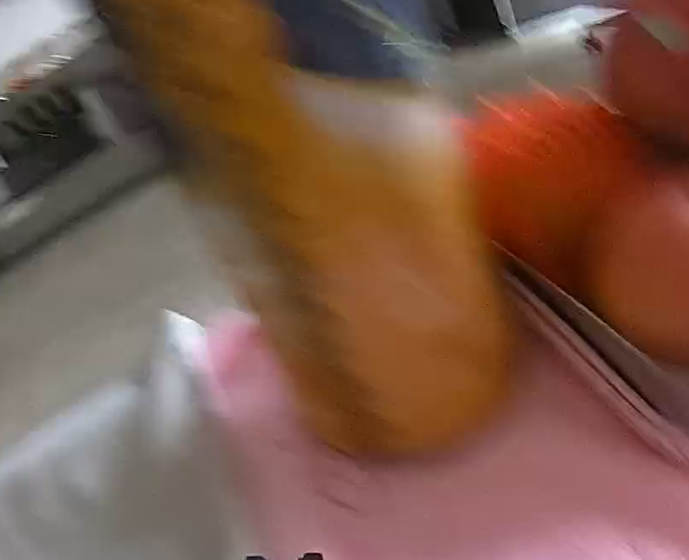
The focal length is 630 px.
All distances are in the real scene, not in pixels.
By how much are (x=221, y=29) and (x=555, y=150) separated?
0.135m

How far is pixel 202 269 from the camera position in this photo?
1296 mm

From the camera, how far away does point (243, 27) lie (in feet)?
0.438

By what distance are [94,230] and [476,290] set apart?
1.788m

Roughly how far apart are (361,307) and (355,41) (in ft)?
0.236

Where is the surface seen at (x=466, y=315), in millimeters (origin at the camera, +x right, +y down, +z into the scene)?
(36, 10, 189)

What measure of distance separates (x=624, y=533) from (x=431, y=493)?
0.215ft

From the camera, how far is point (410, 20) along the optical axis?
15.0 cm

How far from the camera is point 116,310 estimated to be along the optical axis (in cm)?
130.0

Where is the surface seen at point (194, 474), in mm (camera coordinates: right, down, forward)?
(-59, 76, 239)

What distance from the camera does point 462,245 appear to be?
181 millimetres

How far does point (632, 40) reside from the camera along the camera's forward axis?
201 mm

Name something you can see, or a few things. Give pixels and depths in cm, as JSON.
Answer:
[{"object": "pink cloth", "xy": [572, 539], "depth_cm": 17.1}]

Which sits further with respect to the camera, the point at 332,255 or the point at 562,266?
the point at 562,266

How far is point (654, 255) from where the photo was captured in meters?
0.176

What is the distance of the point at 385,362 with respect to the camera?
0.186 metres

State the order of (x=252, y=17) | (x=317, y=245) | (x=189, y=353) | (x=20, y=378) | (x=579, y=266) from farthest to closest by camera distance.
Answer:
(x=20, y=378) > (x=189, y=353) > (x=579, y=266) > (x=317, y=245) > (x=252, y=17)

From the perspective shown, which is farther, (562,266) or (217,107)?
(562,266)
